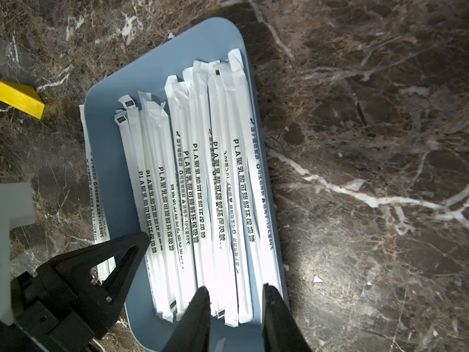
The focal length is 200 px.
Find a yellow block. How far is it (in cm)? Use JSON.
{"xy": [18, 96], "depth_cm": 29.7}
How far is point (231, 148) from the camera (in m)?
0.184
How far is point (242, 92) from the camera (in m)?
0.172
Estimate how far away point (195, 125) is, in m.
0.196
